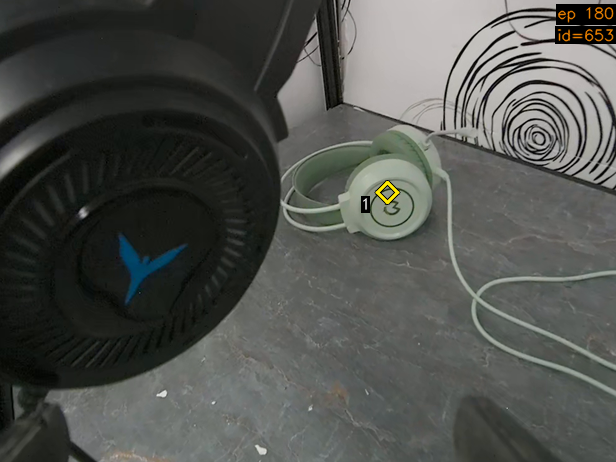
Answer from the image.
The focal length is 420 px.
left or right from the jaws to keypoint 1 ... right
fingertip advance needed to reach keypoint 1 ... 369 mm
